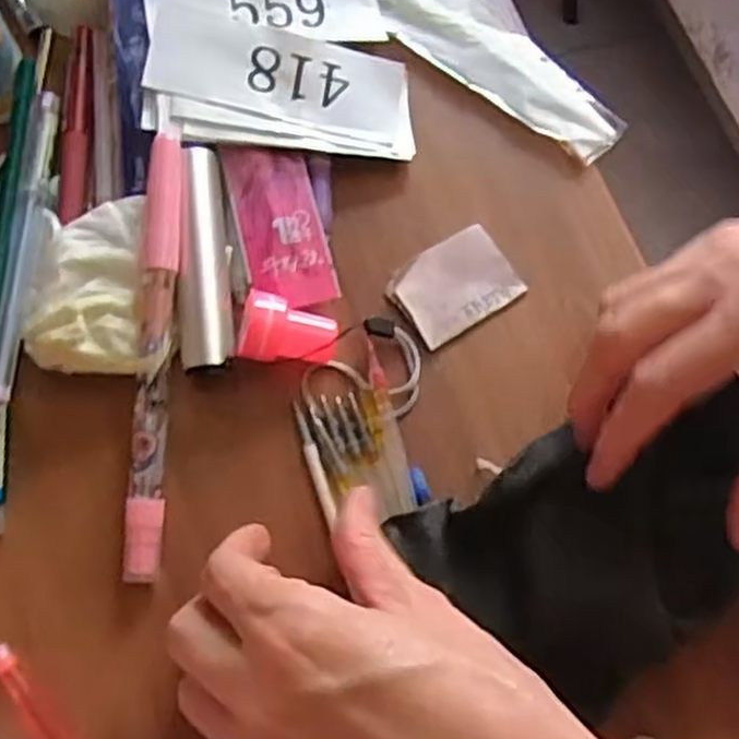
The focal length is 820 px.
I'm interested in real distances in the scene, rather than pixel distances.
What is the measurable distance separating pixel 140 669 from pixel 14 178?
20.5 cm

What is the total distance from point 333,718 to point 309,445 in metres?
0.124

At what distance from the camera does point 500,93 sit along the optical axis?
37.4cm

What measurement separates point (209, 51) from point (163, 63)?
0.83 inches

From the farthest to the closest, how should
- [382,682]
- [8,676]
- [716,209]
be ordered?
[716,209] → [8,676] → [382,682]

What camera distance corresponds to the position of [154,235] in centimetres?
32.8

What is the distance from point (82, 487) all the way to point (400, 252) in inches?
6.38

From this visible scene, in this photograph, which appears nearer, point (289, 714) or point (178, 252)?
point (289, 714)

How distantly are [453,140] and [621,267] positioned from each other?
0.307 ft

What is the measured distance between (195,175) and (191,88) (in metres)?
0.039

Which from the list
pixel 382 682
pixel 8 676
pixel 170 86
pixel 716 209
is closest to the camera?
pixel 382 682

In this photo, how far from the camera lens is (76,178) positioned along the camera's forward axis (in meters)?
0.350

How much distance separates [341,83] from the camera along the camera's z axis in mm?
362

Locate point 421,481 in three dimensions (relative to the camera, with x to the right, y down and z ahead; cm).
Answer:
(2.0, 4.3, 31.8)

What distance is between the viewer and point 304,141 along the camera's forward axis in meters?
0.349

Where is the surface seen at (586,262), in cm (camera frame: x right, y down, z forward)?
(9.4, -4.6, 35.6)

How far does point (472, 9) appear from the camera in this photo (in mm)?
394

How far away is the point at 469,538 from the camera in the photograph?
11.68 inches

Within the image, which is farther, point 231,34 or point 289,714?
point 231,34

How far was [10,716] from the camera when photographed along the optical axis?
292mm

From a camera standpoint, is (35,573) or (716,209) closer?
(35,573)

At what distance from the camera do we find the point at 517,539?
0.296m

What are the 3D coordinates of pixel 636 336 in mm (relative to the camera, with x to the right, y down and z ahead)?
(92, -11, 282)
